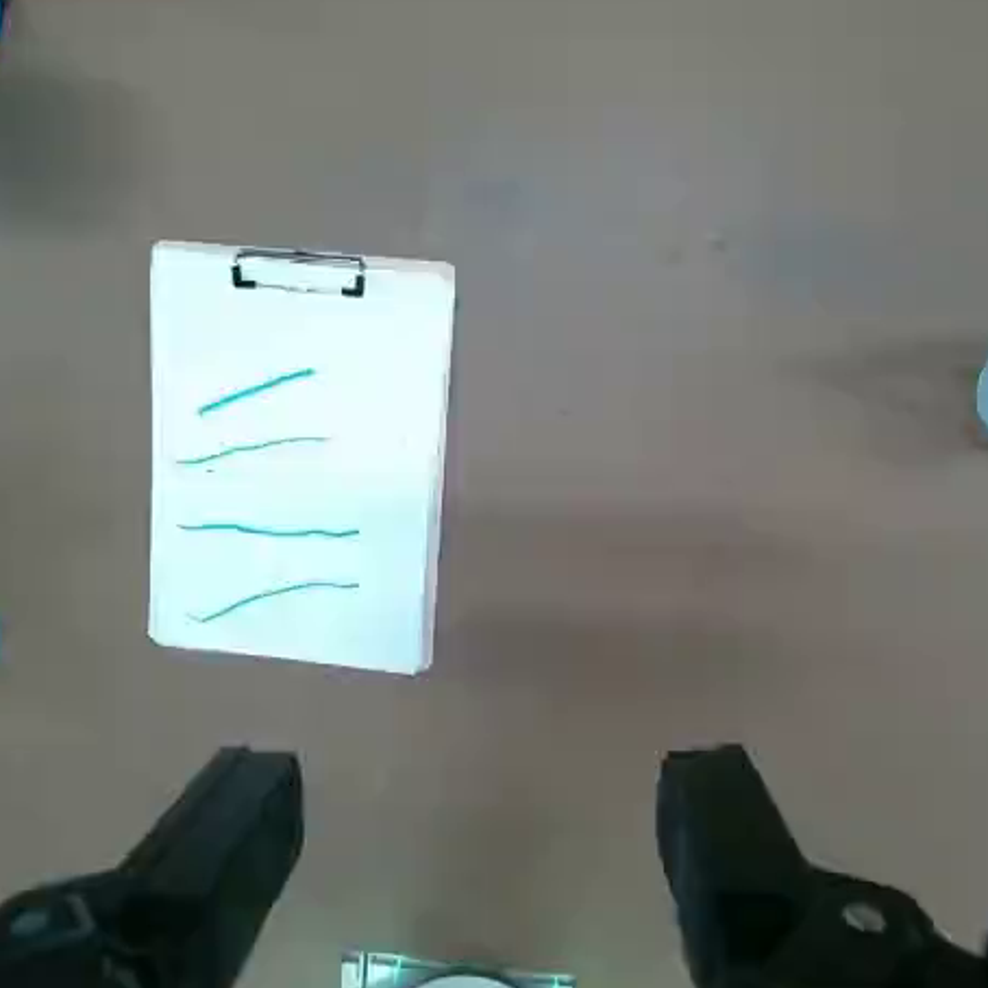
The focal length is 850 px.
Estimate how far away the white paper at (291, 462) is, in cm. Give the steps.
True size ≈ 27.7 cm
Opposite edges: (279, 655), (302, 294)
Size in the image = √((302 - 279)² + (655 - 294)²) = 362 px
Distance = focal length · true size / size in the image = 850 · 27.7 / 362 = 65.0 cm
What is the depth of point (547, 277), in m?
0.598
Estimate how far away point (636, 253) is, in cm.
59.2
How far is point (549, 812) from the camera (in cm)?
67.9
